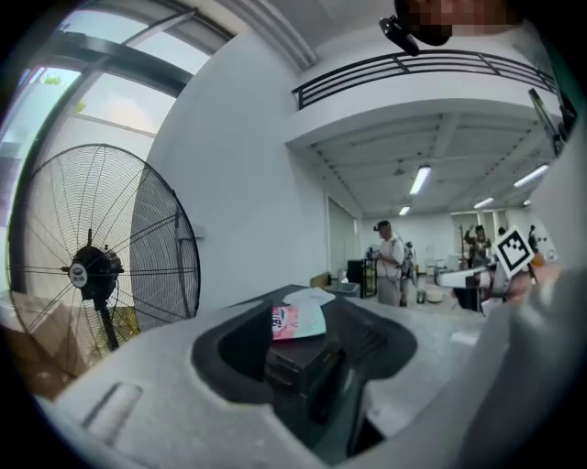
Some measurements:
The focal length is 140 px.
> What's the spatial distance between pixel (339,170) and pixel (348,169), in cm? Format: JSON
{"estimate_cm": 16.0}
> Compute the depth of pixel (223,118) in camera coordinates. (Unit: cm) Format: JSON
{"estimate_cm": 82.3}
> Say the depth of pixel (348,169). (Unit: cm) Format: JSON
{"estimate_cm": 245.4}
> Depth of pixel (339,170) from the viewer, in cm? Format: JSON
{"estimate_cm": 250.4}
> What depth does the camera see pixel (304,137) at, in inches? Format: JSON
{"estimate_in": 55.4}
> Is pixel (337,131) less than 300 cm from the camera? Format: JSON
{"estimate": true}
